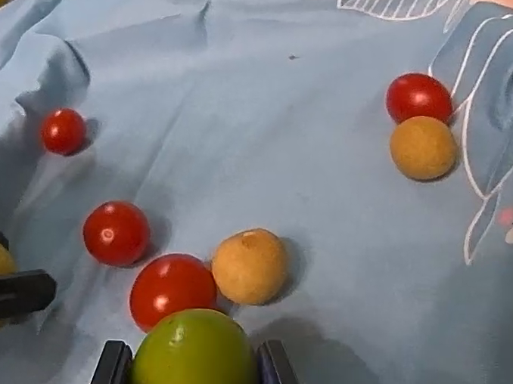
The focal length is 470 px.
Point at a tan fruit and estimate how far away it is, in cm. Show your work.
Position in the image: (249, 265)
Edge pixels: (215, 280), (287, 256)
Size in the image = √((287 − 215)² + (280 − 256)²) = 76 px
Real size ≈ 2.6 cm
Distance from the camera = focal length × real size ÷ size in the image = 470 × 2.6 ÷ 76 = 16.1 cm
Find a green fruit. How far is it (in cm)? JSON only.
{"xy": [194, 378], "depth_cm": 9.9}
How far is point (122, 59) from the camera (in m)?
0.295
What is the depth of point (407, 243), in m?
0.155
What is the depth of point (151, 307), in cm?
15.5
